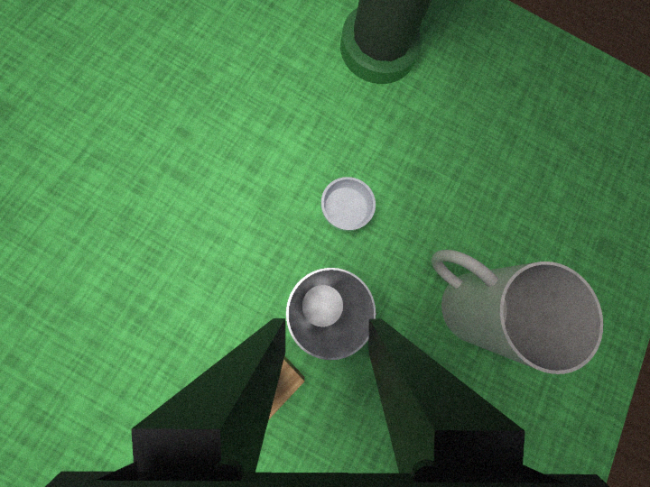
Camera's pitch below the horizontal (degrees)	80
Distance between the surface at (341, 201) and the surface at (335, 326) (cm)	12.5
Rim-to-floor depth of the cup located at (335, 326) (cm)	8.4
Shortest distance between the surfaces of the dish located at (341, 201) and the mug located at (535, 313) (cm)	6.6
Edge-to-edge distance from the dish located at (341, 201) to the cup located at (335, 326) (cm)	4.9
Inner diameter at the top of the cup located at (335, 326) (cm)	5.9
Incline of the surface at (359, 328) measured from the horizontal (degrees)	87
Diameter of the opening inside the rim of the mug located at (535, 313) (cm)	7.3
